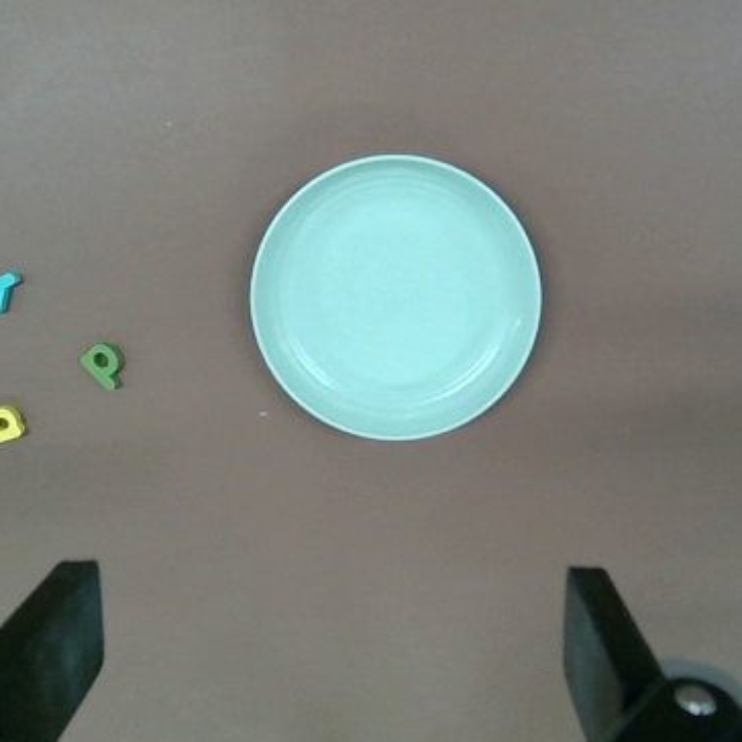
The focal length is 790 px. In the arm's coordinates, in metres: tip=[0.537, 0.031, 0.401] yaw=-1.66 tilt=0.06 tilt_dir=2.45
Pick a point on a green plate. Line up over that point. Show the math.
Green plate: pixel (396, 300)
Where the gripper would land: (389, 288)
Error right in the picture ≈ 0.004 m
Error up in the picture ≈ -0.009 m
Picture right, in the arm's axes = (cos(yaw), sin(yaw)) = (cos(-1.66), sin(-1.66)) = (-0.089, -0.996)
Picture up, in the arm's axes = (-sin(yaw), cos(yaw)) = (0.996, -0.089)
Move = error right × picture right + error up × picture up = 0.004 × (-0.089, -0.996) + (-0.009) × (0.996, -0.089) = (-0.009, -0.003) m
Goal = tip + move = (0.537, 0.031) + (-0.009, -0.003) = (0.528, 0.028) m
Length of the move = √((-0.009)² + (-0.003)²) = 0.009 m
Lined up before moving (within 0.02 m)? 0.009 < 0.02, so yes
